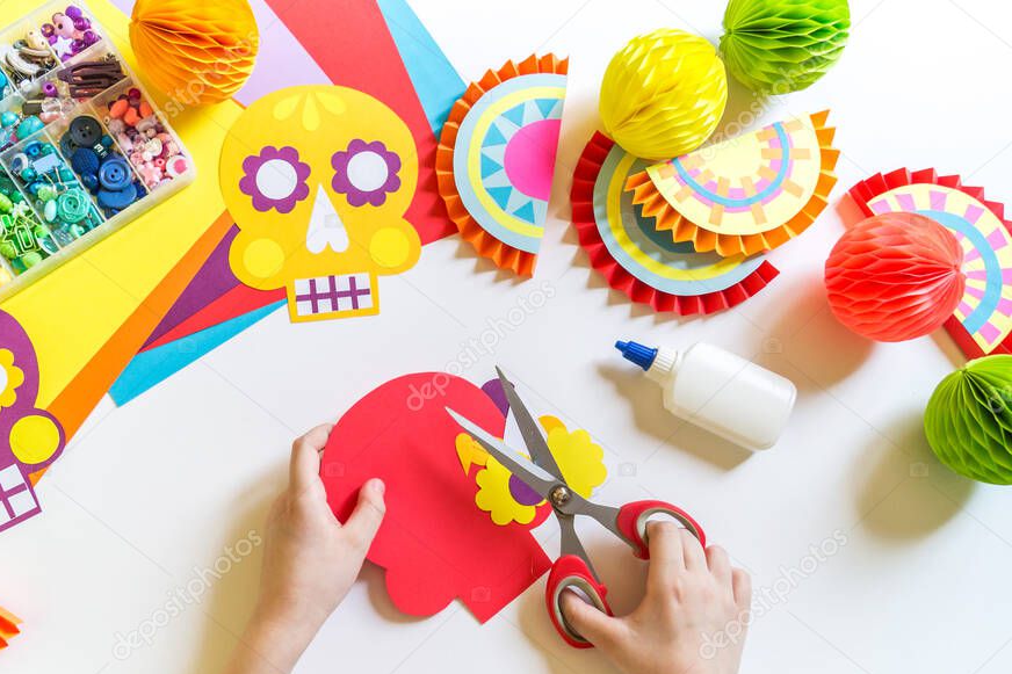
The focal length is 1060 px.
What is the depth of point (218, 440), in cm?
63.4
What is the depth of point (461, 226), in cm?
63.2
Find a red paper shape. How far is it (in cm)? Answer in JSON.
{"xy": [429, 497], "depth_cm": 62.4}
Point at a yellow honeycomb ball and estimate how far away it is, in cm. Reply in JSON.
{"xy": [663, 94], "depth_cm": 57.6}
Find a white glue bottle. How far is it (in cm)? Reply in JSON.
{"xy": [718, 391], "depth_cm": 61.1}
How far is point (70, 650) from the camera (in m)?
0.625
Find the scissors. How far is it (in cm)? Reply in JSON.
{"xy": [570, 508], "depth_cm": 60.5}
